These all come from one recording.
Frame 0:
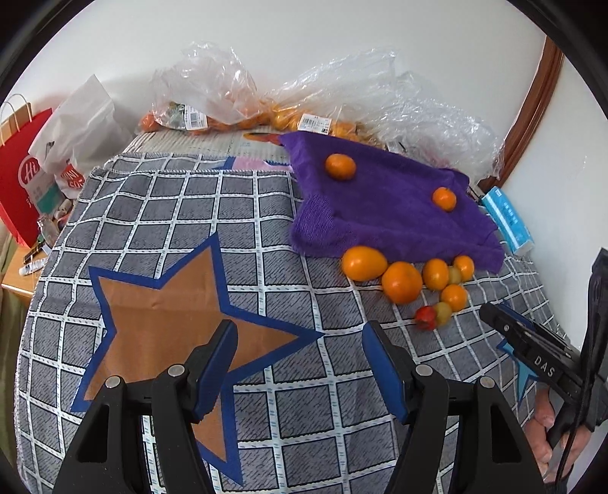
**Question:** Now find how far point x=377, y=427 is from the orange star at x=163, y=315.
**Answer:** Approximately 0.175 m.

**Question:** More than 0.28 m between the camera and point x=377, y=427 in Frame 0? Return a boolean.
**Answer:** False

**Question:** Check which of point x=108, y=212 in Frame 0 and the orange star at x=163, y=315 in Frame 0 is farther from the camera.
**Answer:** It's point x=108, y=212 in Frame 0.

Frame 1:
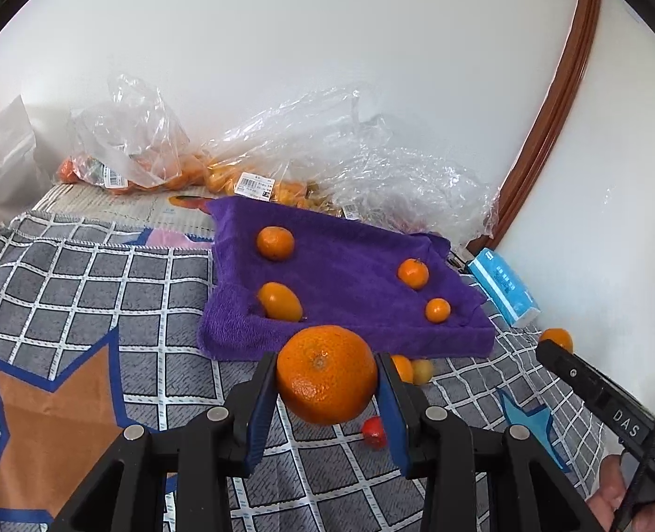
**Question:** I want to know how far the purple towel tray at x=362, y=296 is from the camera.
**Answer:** It's roughly 0.330 m from the lens.

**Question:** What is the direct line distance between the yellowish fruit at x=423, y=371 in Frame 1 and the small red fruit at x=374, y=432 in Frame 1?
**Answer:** Close to 0.090 m.

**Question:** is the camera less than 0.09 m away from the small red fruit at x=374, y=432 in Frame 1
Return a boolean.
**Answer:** False

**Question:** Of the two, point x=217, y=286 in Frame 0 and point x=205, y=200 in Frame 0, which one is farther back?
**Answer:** Probably point x=205, y=200 in Frame 0.

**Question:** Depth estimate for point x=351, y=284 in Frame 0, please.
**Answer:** Roughly 0.208 m from the viewpoint.

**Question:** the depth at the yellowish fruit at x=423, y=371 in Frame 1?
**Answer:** Depth: 0.244 m.

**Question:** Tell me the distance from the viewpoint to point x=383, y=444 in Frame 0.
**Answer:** Roughly 0.124 m.

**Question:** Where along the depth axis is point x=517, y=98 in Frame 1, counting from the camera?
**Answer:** Somewhere near 0.523 m.

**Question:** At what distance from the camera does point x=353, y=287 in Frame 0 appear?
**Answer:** 0.206 m, roughly.

